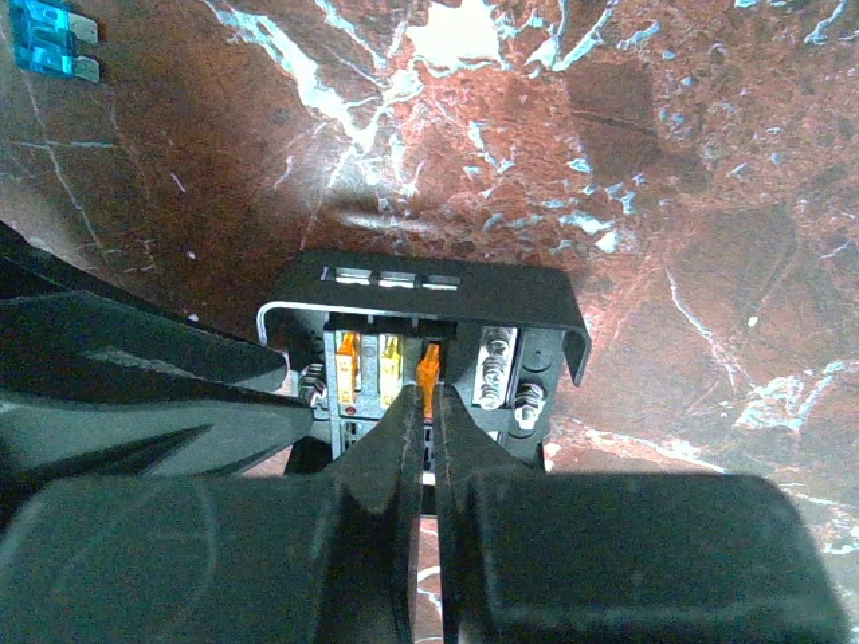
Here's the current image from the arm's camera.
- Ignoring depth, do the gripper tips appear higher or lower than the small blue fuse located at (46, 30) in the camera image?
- Lower
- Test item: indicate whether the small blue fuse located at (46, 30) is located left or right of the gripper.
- Left
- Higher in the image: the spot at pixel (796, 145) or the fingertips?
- The spot at pixel (796, 145)
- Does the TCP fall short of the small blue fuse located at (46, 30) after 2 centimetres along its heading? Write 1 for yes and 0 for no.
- 1
